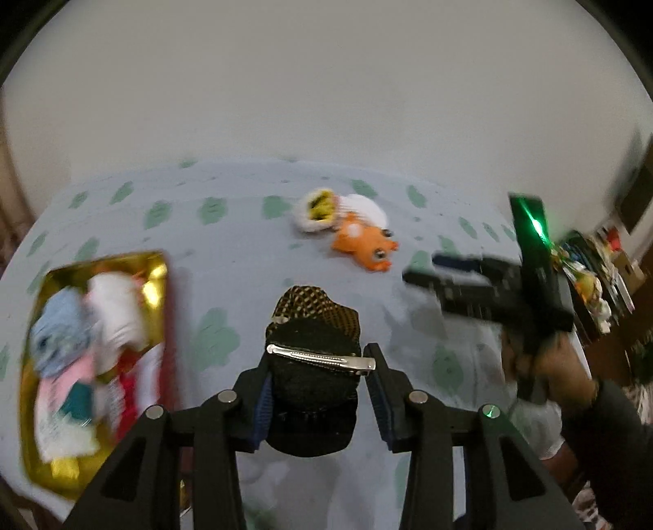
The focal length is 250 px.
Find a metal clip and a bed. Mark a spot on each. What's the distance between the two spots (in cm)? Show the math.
Metal clip: at (323, 358), depth: about 10.1 cm
Bed: at (229, 228), depth: about 32.3 cm
Offset in the image plane: about 16.5 cm
Depth offset = 32.3 - 10.1 = 22.2 cm
Total distance = sqrt(offset in the image plane^2 + depth offset^2) = sqrt(16.5^2 + 22.2^2) = 27.7 cm
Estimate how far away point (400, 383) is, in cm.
8.6
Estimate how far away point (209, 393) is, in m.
0.19
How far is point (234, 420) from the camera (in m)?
0.07
